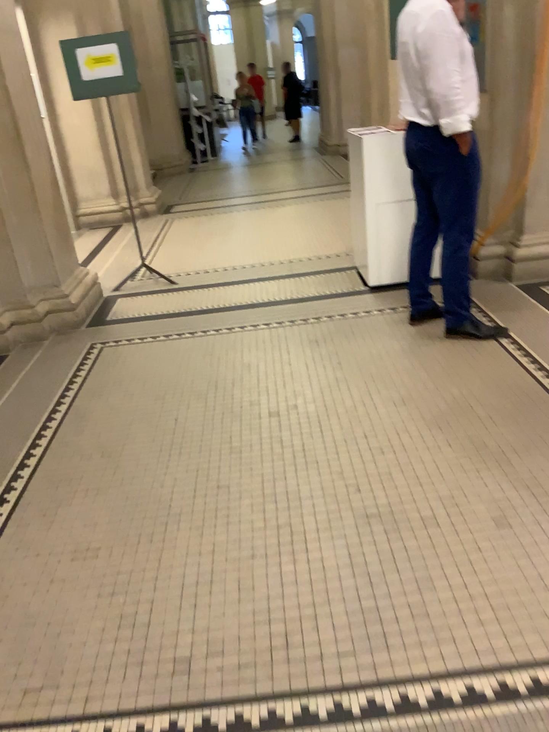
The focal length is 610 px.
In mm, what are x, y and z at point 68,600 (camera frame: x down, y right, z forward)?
(748, -631, 1882)

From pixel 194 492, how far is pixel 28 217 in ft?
8.21

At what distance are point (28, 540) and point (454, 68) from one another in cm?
262

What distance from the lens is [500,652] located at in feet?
5.10

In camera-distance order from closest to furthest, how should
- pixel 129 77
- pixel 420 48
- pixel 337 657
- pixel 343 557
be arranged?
pixel 337 657, pixel 343 557, pixel 420 48, pixel 129 77

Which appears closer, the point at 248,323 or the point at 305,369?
the point at 305,369

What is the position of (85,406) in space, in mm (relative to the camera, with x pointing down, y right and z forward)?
(243, -950, 3092)

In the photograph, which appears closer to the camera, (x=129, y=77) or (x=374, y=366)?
(x=374, y=366)

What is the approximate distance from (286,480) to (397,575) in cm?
63

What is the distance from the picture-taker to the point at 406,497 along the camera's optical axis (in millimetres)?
2162

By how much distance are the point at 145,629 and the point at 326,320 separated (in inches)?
95.8

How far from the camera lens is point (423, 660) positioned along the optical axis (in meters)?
1.56

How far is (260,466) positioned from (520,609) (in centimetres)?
110

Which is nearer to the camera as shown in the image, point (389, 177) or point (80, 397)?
point (80, 397)

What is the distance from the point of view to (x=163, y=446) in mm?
2662

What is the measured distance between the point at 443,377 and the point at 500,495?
92cm

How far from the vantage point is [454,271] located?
3.17 metres

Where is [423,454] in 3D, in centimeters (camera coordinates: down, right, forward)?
(38, 59, 239)

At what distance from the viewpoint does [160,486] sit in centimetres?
239

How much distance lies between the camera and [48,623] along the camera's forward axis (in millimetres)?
1810

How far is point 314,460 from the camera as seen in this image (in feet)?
8.03

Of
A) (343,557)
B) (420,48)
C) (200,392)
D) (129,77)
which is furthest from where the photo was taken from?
(129,77)

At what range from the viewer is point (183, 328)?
3957mm
